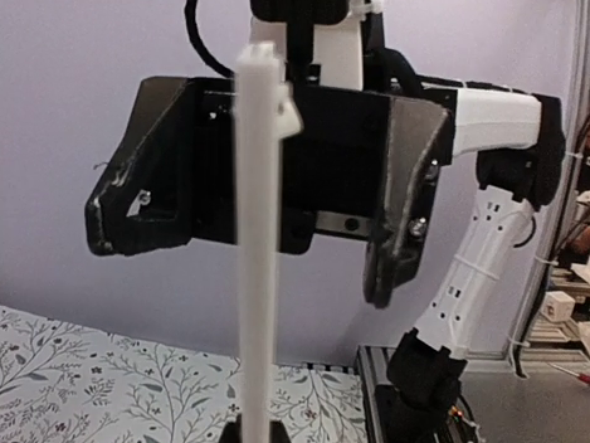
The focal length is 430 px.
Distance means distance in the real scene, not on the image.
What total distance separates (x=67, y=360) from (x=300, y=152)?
0.567m

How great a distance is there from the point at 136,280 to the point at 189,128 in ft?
1.959

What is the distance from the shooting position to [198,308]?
2.303 feet

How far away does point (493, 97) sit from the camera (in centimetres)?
34.0

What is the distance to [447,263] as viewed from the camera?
2.223 feet

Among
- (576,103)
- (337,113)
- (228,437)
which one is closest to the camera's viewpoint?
(228,437)

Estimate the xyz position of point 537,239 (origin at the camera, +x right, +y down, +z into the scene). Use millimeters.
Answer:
(415, 31, 655)

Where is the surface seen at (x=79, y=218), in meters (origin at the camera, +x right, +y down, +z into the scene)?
(-0.363, -0.005, 0.663)

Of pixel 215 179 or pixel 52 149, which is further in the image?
pixel 52 149

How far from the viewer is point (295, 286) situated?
2.256 feet

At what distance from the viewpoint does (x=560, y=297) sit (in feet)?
2.831

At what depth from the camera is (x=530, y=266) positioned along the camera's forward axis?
0.668 metres

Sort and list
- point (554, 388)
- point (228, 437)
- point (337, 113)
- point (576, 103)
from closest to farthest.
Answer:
point (228, 437) → point (337, 113) → point (576, 103) → point (554, 388)

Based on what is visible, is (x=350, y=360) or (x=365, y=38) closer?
(x=365, y=38)

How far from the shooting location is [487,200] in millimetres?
453

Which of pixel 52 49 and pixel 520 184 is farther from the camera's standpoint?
pixel 52 49

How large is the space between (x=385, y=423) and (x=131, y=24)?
680 mm

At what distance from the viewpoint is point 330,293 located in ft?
2.268

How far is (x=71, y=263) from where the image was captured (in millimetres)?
687

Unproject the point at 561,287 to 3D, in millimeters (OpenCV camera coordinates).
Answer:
(737, 179, 1024)

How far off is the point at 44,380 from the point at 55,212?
0.298 meters

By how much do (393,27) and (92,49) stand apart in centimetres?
46.2

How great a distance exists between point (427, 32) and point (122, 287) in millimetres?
645
